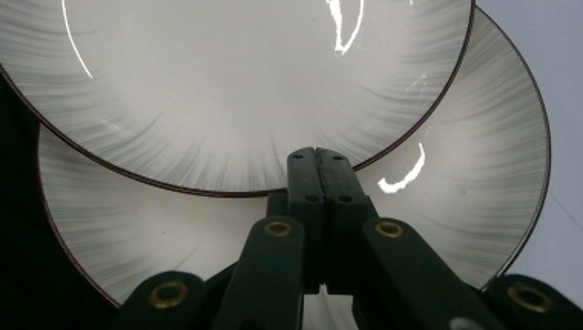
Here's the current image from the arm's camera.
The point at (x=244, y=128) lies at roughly 147 mm from the camera.
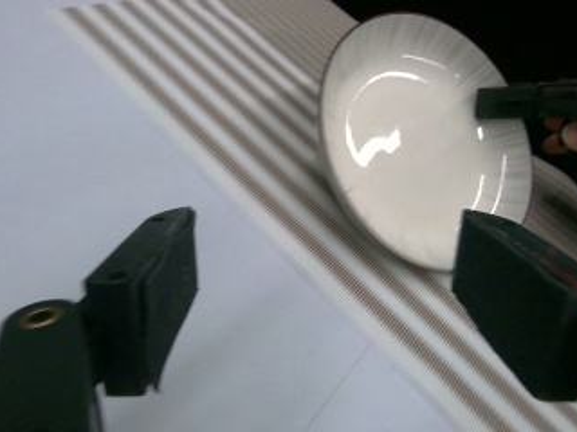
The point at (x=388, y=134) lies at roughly 275 mm from the camera.
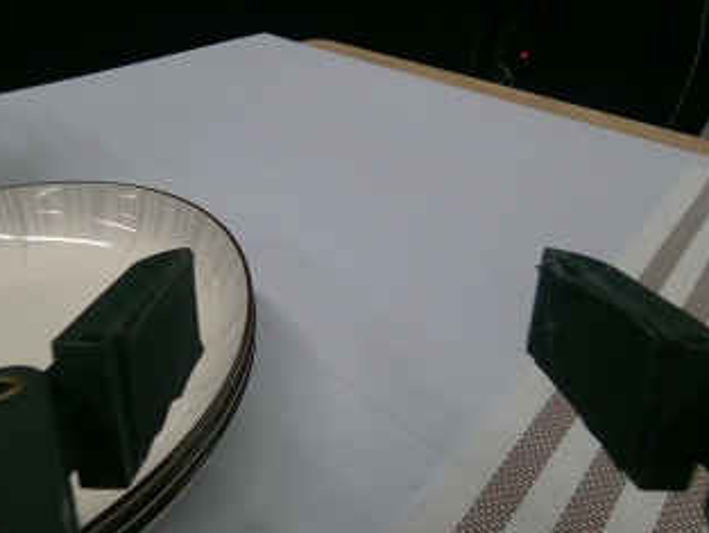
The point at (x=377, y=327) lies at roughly 224 mm from the camera.
